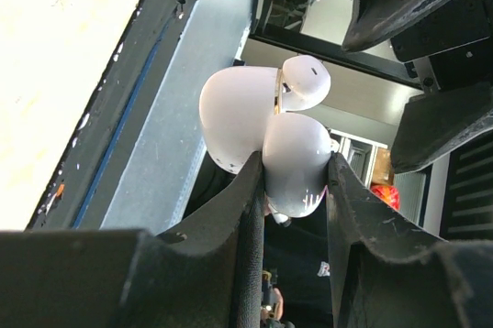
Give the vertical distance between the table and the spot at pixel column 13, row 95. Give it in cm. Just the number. 0.0
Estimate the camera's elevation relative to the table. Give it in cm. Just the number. 15.2
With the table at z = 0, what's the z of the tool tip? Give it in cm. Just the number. 16.1
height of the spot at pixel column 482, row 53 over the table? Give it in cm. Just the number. 24.2
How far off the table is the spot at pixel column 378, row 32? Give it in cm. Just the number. 17.5
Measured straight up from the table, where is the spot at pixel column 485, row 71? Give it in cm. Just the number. 24.5
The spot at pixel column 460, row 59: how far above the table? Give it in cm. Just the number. 23.3
